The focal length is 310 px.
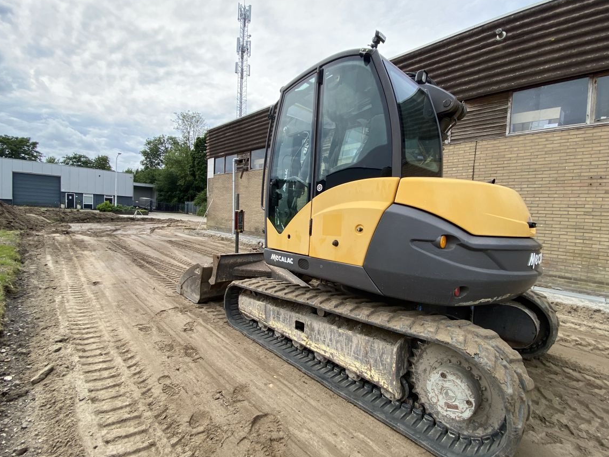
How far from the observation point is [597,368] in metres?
3.10

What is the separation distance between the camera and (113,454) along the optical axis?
6.32ft

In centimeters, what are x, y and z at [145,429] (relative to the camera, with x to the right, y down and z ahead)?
(-111, 141, 214)

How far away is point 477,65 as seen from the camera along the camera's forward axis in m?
7.41

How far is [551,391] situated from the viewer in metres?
2.67

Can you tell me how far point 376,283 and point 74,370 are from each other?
2.89 meters

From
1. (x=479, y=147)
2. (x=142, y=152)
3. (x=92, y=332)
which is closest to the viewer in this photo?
(x=92, y=332)

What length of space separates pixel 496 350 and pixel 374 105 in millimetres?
1934

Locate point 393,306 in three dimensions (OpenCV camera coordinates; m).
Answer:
(0.74, 0.66, 2.53)

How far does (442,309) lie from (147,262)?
301 inches

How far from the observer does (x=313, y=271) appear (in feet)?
9.04

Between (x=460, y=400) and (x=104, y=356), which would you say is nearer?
(x=460, y=400)

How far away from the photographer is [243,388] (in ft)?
8.76

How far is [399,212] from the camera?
209 cm

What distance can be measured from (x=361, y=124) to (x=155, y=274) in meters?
5.97

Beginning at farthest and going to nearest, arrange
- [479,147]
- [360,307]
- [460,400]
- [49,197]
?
[49,197]
[479,147]
[360,307]
[460,400]

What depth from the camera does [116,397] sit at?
2.50m

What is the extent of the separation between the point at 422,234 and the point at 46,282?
690cm

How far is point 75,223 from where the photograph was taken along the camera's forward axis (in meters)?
21.3

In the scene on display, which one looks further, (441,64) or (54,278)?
(441,64)

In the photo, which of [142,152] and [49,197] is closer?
[49,197]

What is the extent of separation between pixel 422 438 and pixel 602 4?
8.40m

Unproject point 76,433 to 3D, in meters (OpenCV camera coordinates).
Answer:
(-1.55, 1.39, 2.10)
